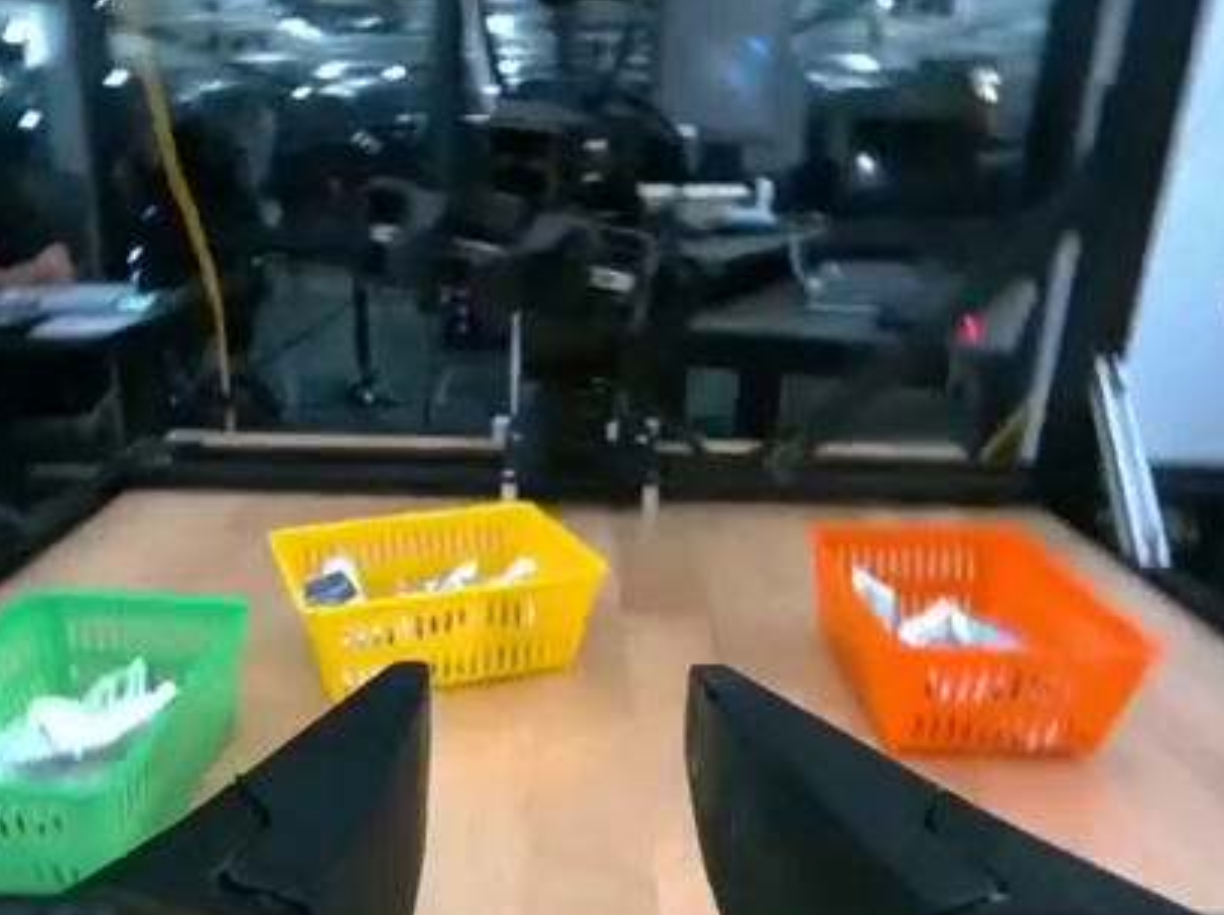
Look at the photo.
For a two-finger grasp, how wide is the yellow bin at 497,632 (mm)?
It's about 146 mm across.
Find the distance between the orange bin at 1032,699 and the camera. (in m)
0.412 m from the camera.
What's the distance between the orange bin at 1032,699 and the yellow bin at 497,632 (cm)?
I get 23.5 cm.
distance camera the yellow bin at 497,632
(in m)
Its depth is about 0.476 m.
